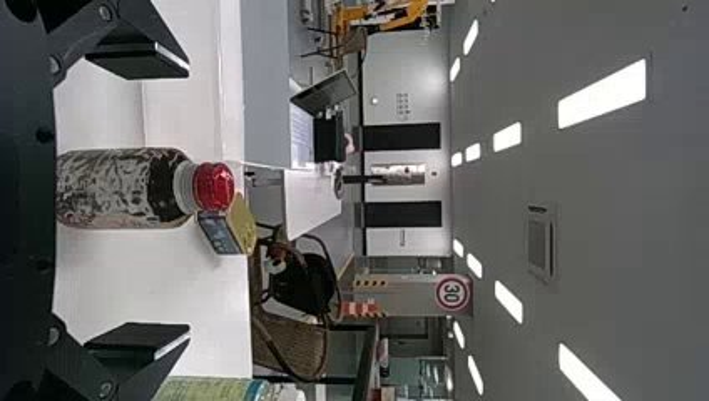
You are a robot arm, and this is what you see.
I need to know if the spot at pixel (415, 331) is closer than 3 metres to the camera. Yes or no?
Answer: no
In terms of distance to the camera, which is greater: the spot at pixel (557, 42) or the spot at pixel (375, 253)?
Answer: The spot at pixel (375, 253) is farther.
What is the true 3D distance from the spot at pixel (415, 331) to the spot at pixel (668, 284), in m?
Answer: They're about 6.20 metres apart.
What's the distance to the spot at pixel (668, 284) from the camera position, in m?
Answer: 2.21 metres.
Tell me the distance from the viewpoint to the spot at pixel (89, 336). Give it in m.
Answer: 0.32 metres.
